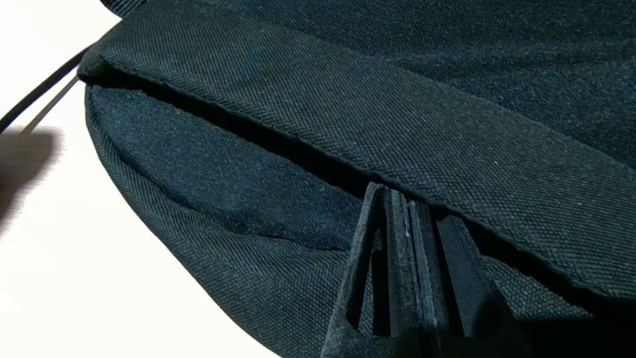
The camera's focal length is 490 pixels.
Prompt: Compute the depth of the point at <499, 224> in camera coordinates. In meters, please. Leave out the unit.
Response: 0.096

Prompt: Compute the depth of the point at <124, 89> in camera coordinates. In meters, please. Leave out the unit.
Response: 0.162

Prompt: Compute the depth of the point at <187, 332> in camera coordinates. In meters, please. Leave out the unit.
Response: 0.219

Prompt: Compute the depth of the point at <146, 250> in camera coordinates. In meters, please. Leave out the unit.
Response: 0.243

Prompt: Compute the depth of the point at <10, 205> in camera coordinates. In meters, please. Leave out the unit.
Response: 0.267

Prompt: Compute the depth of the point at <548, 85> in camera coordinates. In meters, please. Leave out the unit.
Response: 0.142

